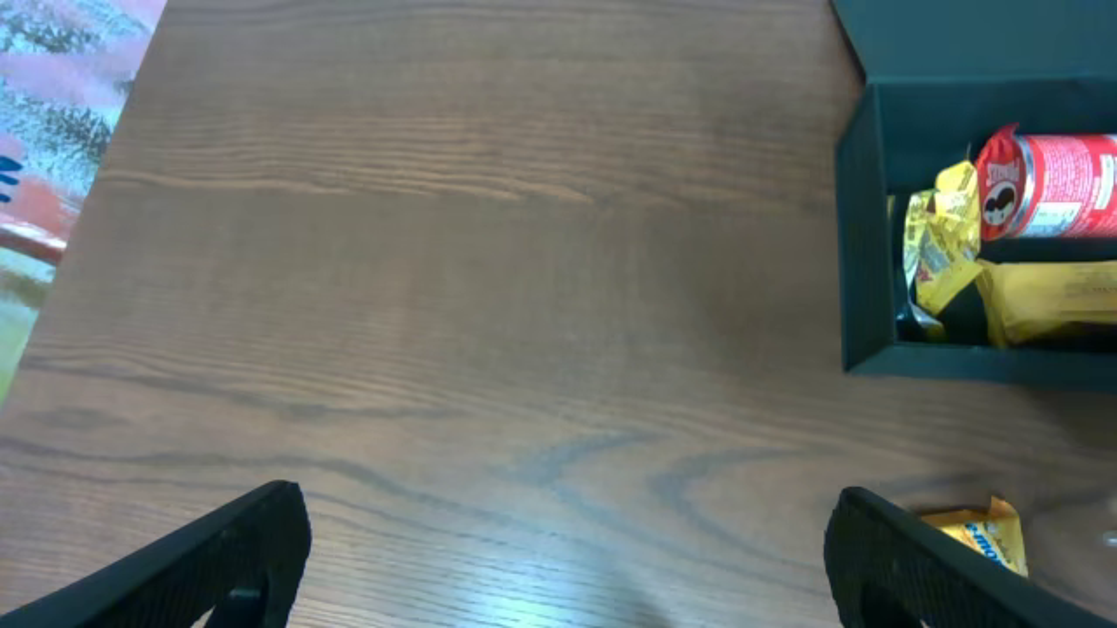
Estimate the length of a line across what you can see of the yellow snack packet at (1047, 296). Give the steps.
Actual size ≈ 4.6 cm
Endpoints: (1047, 264), (1047, 335)
Apparent size = 335 - 264 = 71 px
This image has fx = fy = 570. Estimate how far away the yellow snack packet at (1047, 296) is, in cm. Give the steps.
Depth = focal length × actual size / apparent size = 570 × 4.6 / 71 = 36.9 cm
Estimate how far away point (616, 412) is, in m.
0.41
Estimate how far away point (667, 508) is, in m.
0.39
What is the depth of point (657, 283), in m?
0.43
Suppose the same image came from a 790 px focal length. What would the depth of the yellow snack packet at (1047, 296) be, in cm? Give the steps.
Depth = focal length × actual size / apparent size = 790 × 4.6 / 71 = 51.2 cm
